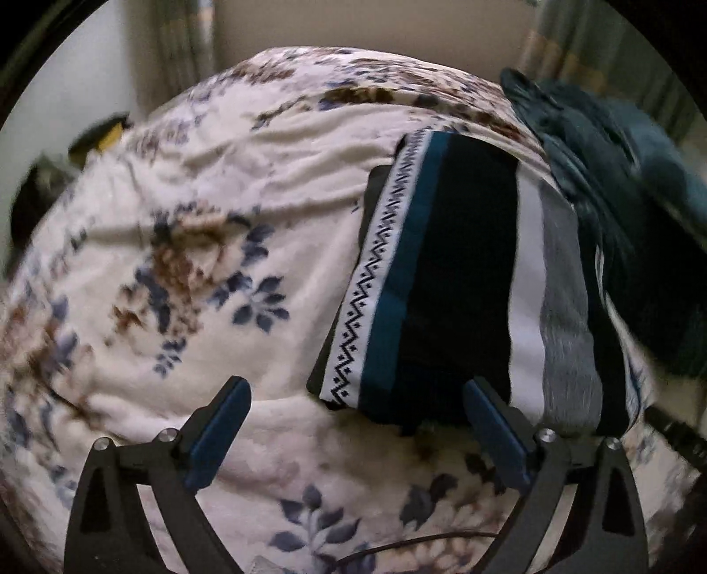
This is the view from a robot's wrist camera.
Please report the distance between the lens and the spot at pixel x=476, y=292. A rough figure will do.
16 cm.
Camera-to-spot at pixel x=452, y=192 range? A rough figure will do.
18 cm.
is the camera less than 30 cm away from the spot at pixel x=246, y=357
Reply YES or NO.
YES.
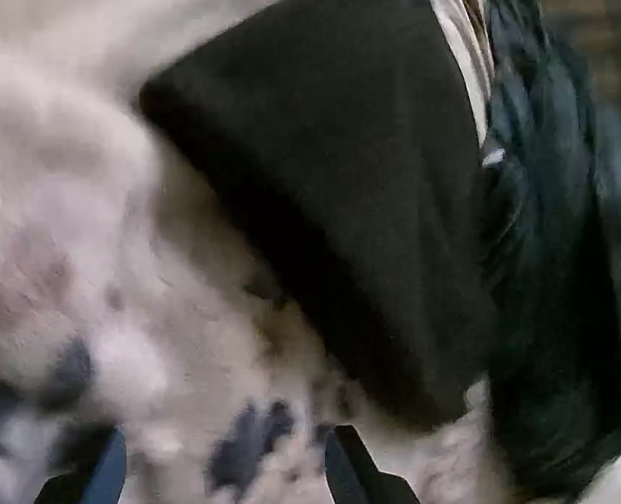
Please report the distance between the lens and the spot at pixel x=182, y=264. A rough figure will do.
14 cm.
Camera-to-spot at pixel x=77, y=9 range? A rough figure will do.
11 cm.
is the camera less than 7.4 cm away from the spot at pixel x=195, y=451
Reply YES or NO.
NO.
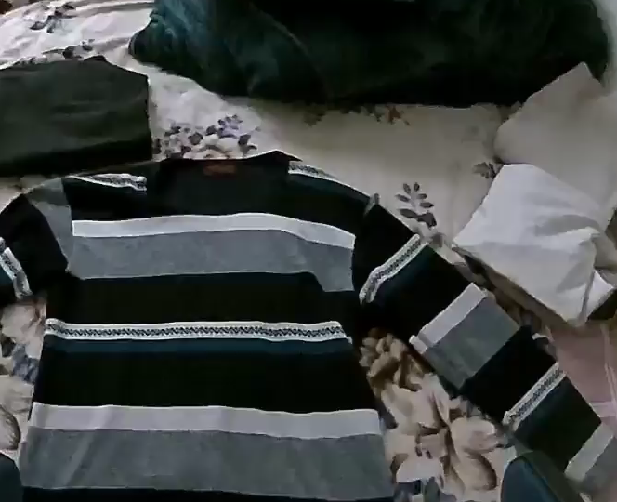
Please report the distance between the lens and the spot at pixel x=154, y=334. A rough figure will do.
68 cm.
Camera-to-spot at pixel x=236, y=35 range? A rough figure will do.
91 cm.
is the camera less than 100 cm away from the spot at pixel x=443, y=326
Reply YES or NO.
YES.
